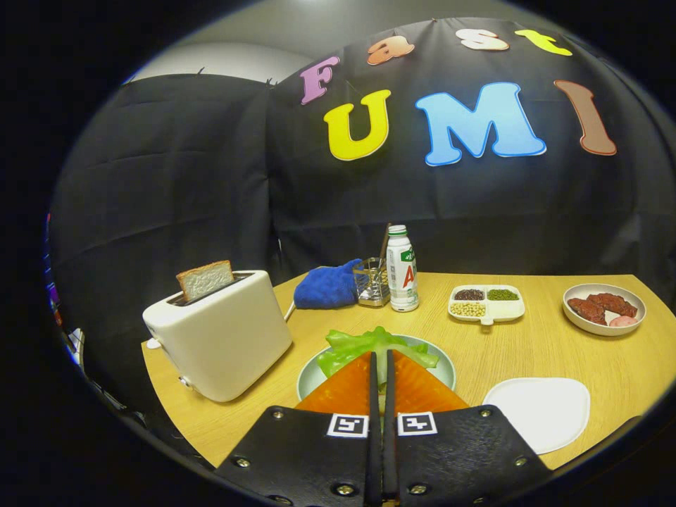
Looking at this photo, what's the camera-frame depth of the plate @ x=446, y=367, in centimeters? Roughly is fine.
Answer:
The plate @ x=446, y=367 sits about 24 centimeters away.
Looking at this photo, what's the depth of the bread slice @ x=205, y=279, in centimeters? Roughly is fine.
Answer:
The bread slice @ x=205, y=279 sits about 33 centimeters away.
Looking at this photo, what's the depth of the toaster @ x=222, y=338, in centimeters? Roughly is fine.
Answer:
The toaster @ x=222, y=338 sits about 26 centimeters away.
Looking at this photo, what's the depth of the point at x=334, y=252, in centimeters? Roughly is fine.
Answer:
The point at x=334, y=252 sits about 94 centimeters away.
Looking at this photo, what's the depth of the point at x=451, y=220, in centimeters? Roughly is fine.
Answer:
The point at x=451, y=220 sits about 59 centimeters away.
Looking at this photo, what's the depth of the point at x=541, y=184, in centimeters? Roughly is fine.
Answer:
The point at x=541, y=184 sits about 39 centimeters away.
